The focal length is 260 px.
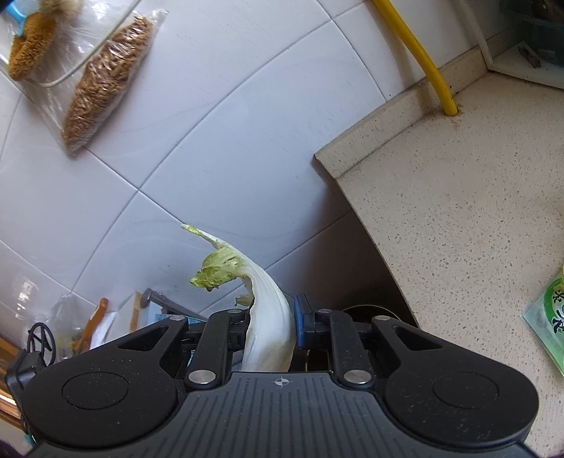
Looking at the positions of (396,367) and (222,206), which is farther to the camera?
(222,206)

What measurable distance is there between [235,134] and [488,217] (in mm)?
284

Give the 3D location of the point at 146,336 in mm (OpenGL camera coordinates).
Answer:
(-44, -32, -76)

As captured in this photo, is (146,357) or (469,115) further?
(469,115)

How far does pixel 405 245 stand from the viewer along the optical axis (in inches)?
8.89

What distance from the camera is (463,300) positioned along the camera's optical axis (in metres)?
0.164

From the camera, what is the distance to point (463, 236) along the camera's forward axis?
189 mm

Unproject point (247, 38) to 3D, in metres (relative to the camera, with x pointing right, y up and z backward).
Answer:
(-0.036, 0.214, -0.227)

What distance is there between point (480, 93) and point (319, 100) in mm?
226

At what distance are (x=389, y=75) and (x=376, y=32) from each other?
0.195 ft

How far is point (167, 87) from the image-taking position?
247mm

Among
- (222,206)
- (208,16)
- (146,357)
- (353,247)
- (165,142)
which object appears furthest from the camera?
(353,247)

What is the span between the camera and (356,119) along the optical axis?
307 mm

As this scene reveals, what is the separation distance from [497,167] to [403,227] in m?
0.120

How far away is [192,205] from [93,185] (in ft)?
0.503

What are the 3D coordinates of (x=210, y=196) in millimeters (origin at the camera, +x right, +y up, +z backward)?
(-96, 57, -353)

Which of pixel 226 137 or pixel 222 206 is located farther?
pixel 222 206

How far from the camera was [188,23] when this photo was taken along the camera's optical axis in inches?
7.94

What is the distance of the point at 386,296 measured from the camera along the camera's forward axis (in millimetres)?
567

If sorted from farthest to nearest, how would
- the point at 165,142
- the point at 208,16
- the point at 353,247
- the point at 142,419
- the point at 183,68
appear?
the point at 353,247
the point at 165,142
the point at 183,68
the point at 208,16
the point at 142,419

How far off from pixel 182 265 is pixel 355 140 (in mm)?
329

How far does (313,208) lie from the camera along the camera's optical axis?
39.0 cm

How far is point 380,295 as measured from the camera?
56.4cm
